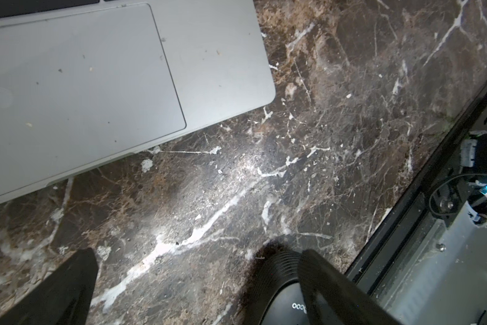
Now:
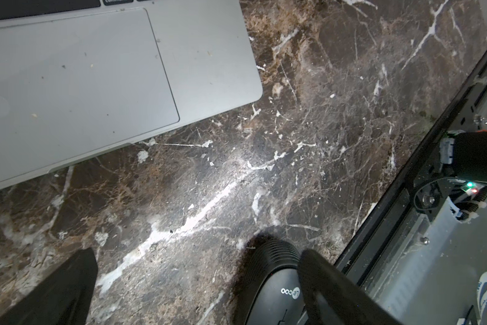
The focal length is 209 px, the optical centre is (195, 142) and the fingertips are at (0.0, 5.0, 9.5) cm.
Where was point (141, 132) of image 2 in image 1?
[145, 141]
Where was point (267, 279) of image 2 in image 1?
[277, 293]
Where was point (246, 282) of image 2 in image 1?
[255, 294]
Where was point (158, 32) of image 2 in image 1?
[162, 30]
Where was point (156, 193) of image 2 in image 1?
[161, 203]
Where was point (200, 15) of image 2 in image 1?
[209, 10]
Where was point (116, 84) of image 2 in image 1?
[118, 89]
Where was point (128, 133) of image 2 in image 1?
[131, 142]
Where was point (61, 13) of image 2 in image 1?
[56, 10]
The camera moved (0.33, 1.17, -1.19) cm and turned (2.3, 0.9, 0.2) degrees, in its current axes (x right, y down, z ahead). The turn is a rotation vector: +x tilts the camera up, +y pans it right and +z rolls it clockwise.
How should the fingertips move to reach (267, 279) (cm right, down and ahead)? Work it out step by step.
Match in image 1: (277, 293)
Lens distortion: small
Without the rotation = (277, 293) rotated by (-2.3, -0.9, -0.2) degrees = (276, 305)
Disparity in y = 305 - 279 = 26 px
Pixels from centre = 305 - 142 = 163 px
Depth = (focal length * move down - pixels from centre * move ahead) / disparity = (209 * 1.17 - 163 * (-1.19)) / 26 = (244.53 - (-193.97)) / 26 = 438.5 / 26 = 16.9 cm
Right of the camera: about 5.8 cm
Down from the camera: about 10.4 cm
Offset = (right, down, depth) - fingertips = (5.8, 10.4, 16.9) - (0.0, 5.0, 9.5) = (5.8, 5.4, 7.4) cm
Between the fingers? no
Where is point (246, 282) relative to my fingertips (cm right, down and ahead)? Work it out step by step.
Match in image 1: (255, 294)
Lens distortion: small
Without the rotation = (255, 294) rotated by (-2.3, -0.9, -0.2) degrees = (254, 306)
Disparity in y = 306 - 282 = 24 px
Pixels from centre = 306 - 142 = 164 px
Depth = (focal length * move down - pixels from centre * move ahead) / disparity = (209 * 1.17 - 164 * (-1.19)) / 24 = (244.53 - (-195.16)) / 24 = 439.69 / 24 = 18.3 cm
Right of the camera: about 4.4 cm
Down from the camera: about 11.5 cm
Offset = (right, down, depth) - fingertips = (4.4, 11.5, 18.3) - (0.0, 5.0, 9.5) = (4.4, 6.5, 8.8) cm
Between the fingers? no
